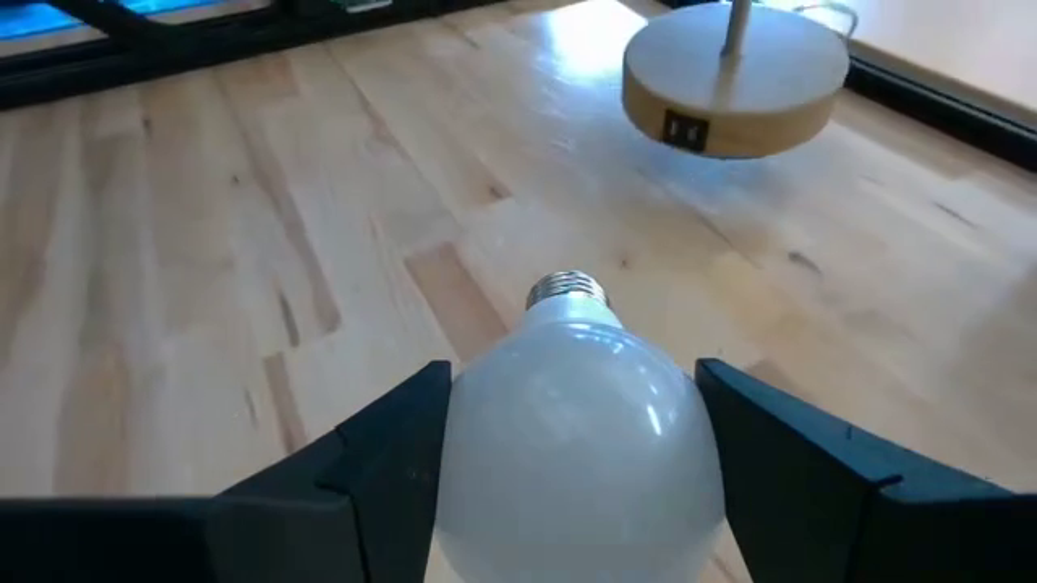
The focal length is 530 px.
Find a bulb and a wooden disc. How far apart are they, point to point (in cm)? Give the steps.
Bulb: pixel (580, 491), depth ≈ 8.4 cm
Wooden disc: pixel (736, 106), depth ≈ 29.8 cm
Gap in the image plane ≈ 17.7 cm
Depth gap = 29.8 - 8.4 = 21.4 cm
Total distance = sqrt(gap in the image plane^2 + depth gap^2) = sqrt(17.7^2 + 21.4^2) = 27.8 cm
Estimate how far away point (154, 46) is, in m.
0.480
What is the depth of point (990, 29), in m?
0.538
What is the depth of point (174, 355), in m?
0.265
